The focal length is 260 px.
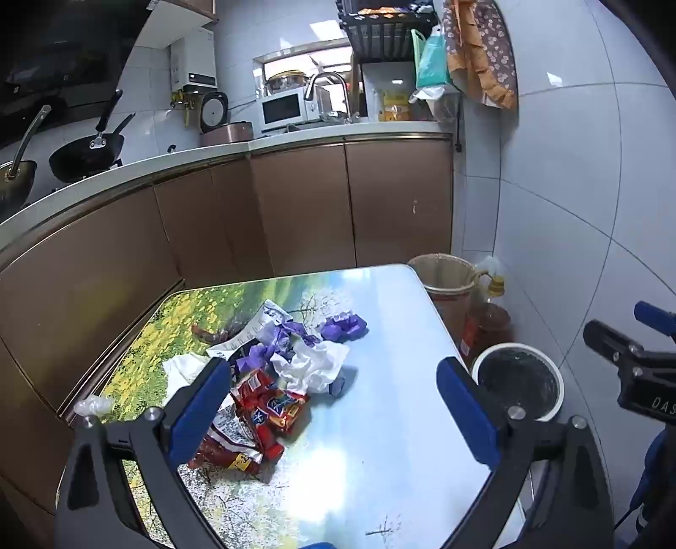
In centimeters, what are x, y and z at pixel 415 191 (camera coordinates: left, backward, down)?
(-34.9, -102.2, -39.9)

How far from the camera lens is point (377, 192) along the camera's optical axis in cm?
106.0

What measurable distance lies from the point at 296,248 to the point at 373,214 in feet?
1.36

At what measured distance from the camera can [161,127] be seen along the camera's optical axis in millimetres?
1030

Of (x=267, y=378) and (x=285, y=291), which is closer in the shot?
(x=267, y=378)

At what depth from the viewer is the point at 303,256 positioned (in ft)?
4.23

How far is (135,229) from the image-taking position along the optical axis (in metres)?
0.52

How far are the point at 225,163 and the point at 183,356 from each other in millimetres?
840

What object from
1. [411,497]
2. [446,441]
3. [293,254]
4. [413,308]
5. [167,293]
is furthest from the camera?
[293,254]

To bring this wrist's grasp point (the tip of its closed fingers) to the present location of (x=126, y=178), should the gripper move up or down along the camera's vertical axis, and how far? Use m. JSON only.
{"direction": "up", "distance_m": 0.303}

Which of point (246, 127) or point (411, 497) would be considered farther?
point (246, 127)

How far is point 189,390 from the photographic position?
7.8 cm

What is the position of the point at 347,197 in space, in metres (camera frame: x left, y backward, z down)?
(-0.056, -1.097, -0.382)

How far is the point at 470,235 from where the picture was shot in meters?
0.90

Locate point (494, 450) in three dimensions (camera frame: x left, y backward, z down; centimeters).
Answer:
(-4.7, -5.3, 4.8)

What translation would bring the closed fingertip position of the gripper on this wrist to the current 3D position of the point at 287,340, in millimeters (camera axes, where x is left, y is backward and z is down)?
(62, -201, 38)

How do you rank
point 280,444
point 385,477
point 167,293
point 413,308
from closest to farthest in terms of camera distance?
1. point 385,477
2. point 280,444
3. point 413,308
4. point 167,293

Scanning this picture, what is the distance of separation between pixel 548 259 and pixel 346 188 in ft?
2.76

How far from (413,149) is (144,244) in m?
1.02

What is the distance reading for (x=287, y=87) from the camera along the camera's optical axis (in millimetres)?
1320

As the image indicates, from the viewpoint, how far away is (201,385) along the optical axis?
0.269ft

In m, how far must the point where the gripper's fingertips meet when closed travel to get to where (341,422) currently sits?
0.17

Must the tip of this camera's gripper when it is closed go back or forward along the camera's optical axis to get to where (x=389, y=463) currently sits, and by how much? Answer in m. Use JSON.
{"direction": "forward", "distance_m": 0.074}

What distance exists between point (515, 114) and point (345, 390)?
0.89 m

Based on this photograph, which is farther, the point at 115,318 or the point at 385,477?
the point at 115,318

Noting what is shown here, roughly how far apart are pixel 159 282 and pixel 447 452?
2.495 ft

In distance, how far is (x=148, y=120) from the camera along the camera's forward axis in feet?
3.05
